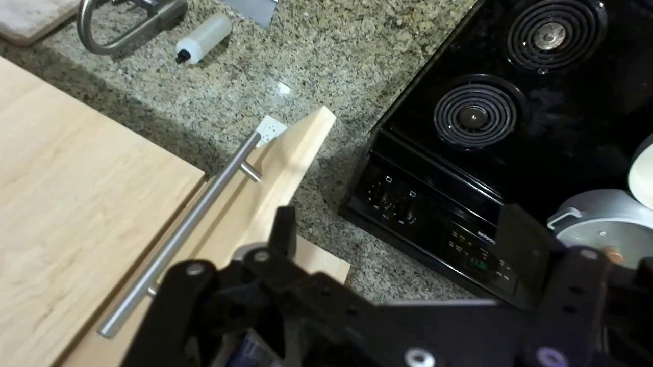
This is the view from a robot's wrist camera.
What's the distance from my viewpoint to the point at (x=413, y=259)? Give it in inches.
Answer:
about 40.9 inches
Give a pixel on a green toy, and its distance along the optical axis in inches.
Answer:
I can't answer that: there isn't a green toy in the photo.
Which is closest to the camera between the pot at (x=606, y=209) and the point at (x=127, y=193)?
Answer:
the point at (x=127, y=193)
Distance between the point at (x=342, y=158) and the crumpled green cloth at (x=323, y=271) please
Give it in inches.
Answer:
I can't see the crumpled green cloth here.
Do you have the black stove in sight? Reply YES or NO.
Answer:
YES
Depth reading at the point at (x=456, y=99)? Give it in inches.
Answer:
about 35.2 inches
